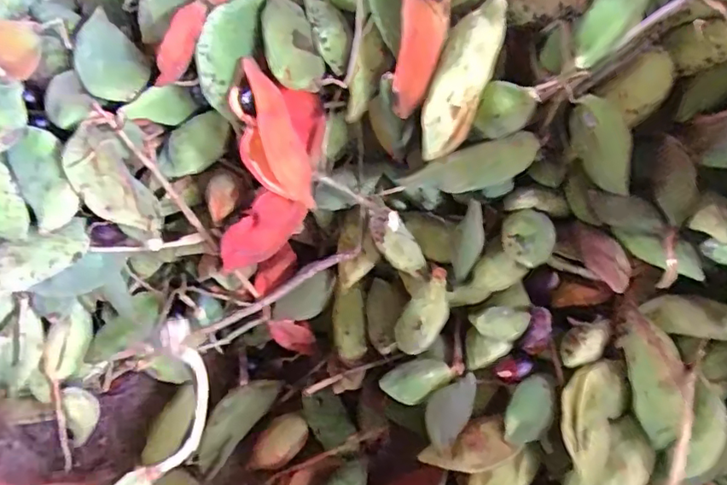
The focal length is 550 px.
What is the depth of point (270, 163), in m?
0.380
